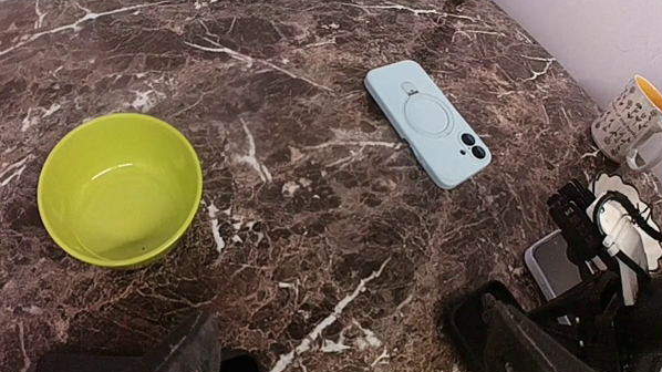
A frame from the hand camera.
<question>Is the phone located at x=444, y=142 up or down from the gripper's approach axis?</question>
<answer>down</answer>
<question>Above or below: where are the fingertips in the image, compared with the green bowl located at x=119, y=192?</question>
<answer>Below</answer>
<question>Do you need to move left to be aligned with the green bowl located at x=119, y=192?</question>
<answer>Yes</answer>
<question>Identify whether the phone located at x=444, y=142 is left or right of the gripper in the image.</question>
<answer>right</answer>
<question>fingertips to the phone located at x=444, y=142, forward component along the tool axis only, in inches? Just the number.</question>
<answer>10.8</answer>
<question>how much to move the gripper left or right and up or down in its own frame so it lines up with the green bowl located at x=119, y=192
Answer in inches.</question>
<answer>left 6.6, down 2.0</answer>
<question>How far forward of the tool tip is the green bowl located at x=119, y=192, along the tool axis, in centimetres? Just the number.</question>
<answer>14.0</answer>
